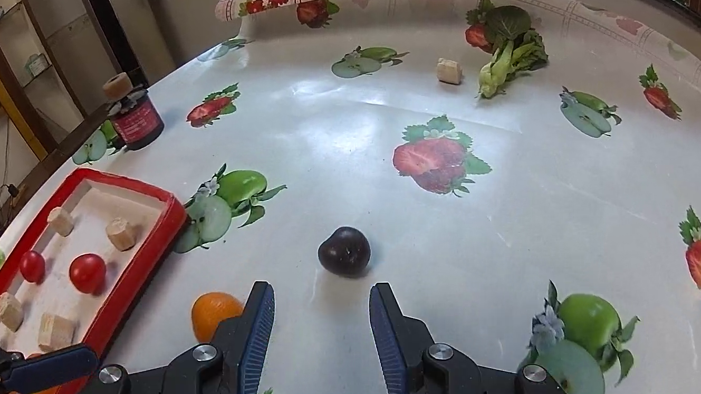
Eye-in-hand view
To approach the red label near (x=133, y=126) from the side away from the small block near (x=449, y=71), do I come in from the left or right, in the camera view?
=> left
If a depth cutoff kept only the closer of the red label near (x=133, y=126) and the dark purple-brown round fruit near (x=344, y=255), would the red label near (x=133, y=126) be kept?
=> no
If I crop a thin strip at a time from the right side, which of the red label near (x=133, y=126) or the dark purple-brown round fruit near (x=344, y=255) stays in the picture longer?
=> the red label
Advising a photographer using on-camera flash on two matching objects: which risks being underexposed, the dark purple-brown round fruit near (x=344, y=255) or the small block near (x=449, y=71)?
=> the small block
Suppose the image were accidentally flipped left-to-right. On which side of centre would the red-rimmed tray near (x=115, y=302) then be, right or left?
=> right
